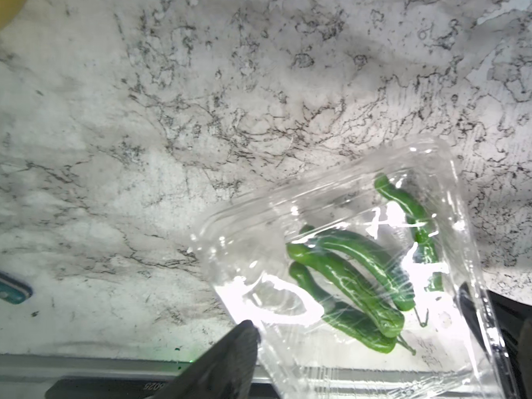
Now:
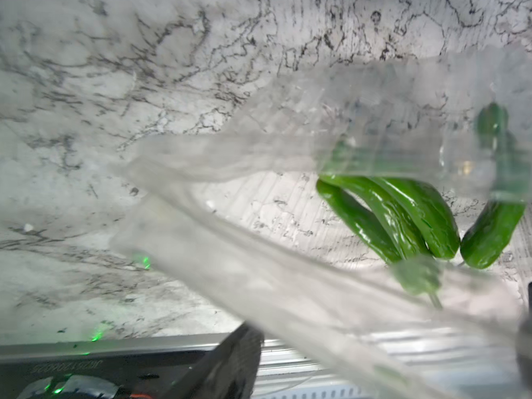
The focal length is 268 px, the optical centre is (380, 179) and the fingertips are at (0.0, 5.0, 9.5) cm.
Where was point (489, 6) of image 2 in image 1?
out of view
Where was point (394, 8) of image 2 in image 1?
[467, 92]
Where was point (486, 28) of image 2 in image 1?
out of view
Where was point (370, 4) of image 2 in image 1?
[451, 90]
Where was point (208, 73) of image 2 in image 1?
[339, 136]
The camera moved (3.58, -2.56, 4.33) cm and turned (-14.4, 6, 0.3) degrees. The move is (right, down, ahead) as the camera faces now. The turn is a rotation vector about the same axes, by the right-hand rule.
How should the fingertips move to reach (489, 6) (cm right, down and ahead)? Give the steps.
Match in image 1: out of view, so can't triangulate
Depth ~ 14.2 cm
Right of the camera ~ 5.8 cm
Down from the camera ~ -8.6 cm
Offset = (right, down, depth) - fingertips = (5.8, -8.6, 14.2) - (0.0, 5.0, 9.5) = (5.8, -13.6, 4.7) cm
Between the fingers? no
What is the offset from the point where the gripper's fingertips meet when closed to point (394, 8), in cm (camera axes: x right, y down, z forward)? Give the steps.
Match in image 1: (467, 92)
Lens distortion: small
Without the rotation = (467, 92) rotated by (14.4, -6, -0.3) degrees = (445, 13)
Disparity in x = 445 - 394 = 51 px
Pixels from centre = 445 - 380 = 65 px
Depth = (focal length * move right - pixels from centre * move ahead) / disparity = (268 * 3.58 - 65 * 4.33) / 51 = (959.44 - 281.45) / 51 = 677.99 / 51 = 13.3 cm
Right of the camera ~ 0.7 cm
Down from the camera ~ -8.0 cm
Offset = (right, down, depth) - fingertips = (0.7, -8.0, 13.3) - (0.0, 5.0, 9.5) = (0.7, -13.0, 3.8) cm
Between the fingers? no
